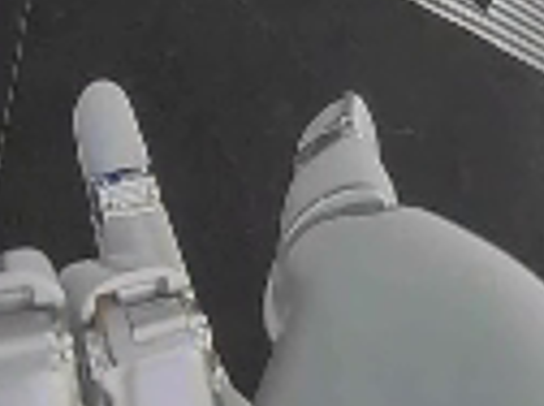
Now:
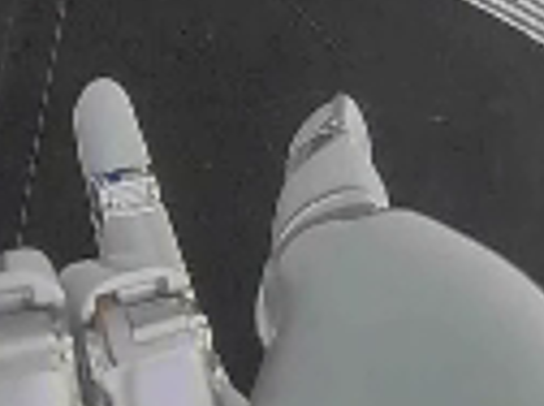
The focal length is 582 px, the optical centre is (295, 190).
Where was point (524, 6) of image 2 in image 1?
[491, 15]
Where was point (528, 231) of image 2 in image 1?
[498, 241]
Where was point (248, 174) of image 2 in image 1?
[212, 192]
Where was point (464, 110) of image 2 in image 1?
[431, 121]
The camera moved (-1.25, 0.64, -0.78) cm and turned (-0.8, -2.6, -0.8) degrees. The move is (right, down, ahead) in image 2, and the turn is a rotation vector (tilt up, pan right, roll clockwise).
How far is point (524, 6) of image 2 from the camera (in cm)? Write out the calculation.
Match in image 1: (491, 15)
Lens distortion: too large to triangulate
Depth by eye ≈ 125.7 cm
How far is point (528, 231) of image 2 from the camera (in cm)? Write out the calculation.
Match in image 1: (498, 241)
Lens distortion: too large to triangulate
Depth by eye ≈ 104.5 cm
